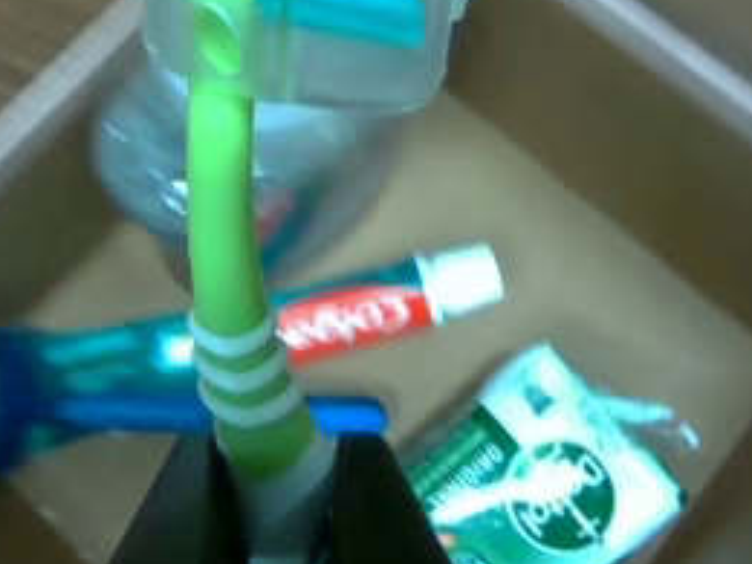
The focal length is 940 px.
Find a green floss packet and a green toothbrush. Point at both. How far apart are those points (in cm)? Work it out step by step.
Green floss packet: at (548, 484), depth ≈ 23.8 cm
Green toothbrush: at (227, 212), depth ≈ 7.7 cm
Offset in the image plane ≈ 10.8 cm
Depth offset = 23.8 − 7.7 = 16.1 cm
Total distance = √(offset in the image plane² + depth offset²) = √(10.8² + 16.1²) = 19.4 cm
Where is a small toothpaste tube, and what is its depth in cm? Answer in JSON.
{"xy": [371, 313], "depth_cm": 27.0}
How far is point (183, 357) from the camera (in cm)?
26.6
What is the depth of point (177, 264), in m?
0.292
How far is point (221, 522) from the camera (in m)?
0.076
